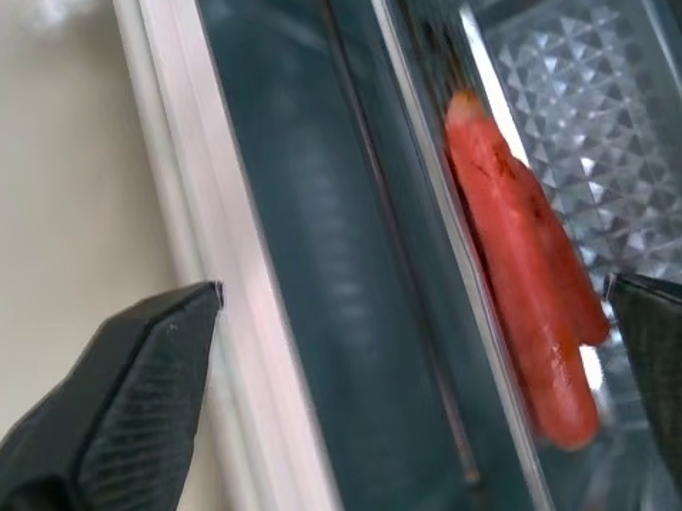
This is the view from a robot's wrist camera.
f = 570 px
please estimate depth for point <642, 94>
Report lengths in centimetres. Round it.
31
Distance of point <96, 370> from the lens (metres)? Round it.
0.07
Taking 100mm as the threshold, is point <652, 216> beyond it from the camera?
Yep.
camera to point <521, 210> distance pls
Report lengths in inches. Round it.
6
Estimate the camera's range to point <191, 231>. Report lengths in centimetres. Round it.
13
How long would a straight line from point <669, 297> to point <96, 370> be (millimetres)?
79
